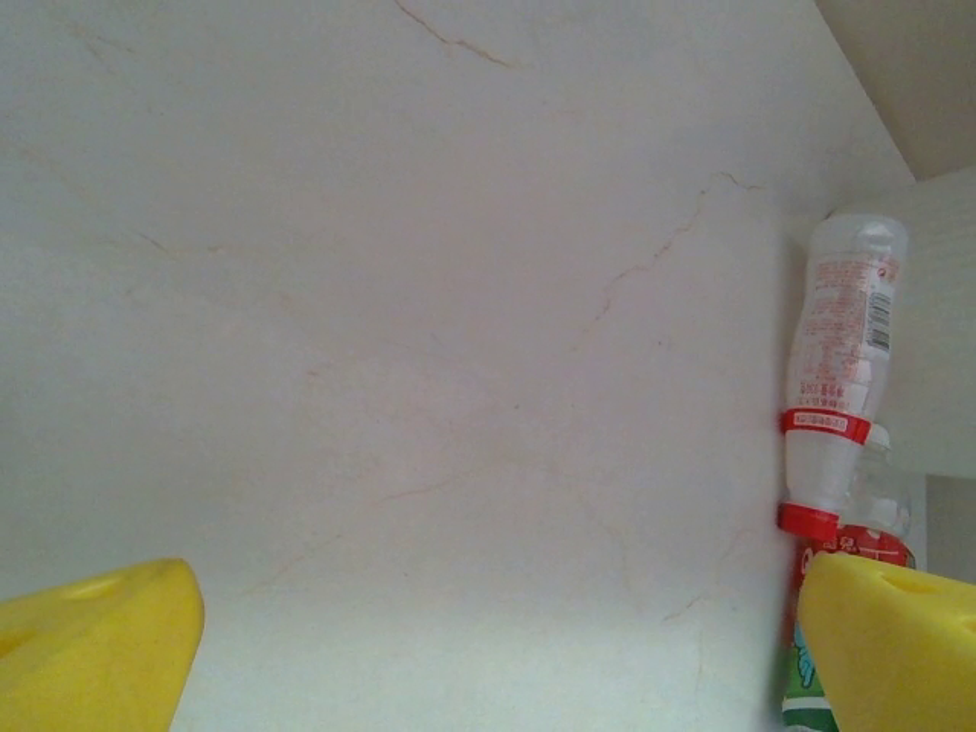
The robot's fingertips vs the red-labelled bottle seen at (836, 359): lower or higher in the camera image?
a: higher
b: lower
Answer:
b
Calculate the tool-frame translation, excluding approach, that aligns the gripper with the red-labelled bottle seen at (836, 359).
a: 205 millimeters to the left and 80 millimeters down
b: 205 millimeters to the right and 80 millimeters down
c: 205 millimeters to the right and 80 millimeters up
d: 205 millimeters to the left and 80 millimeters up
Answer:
b
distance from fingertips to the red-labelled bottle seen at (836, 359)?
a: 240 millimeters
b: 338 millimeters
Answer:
b
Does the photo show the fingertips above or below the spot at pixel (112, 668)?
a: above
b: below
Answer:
a
